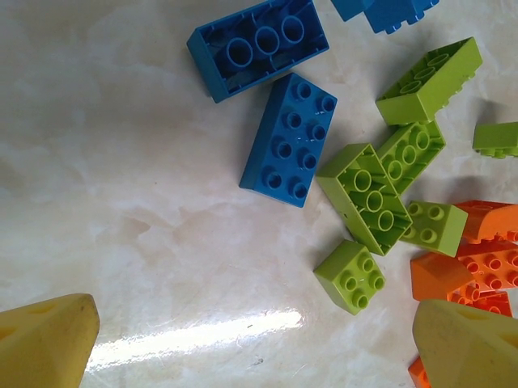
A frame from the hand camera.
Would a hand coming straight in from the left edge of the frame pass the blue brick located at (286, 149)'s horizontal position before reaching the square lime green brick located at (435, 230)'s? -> yes
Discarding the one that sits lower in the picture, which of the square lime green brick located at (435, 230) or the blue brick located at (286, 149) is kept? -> the blue brick
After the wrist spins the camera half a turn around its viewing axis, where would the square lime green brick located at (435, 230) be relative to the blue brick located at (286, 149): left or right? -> left
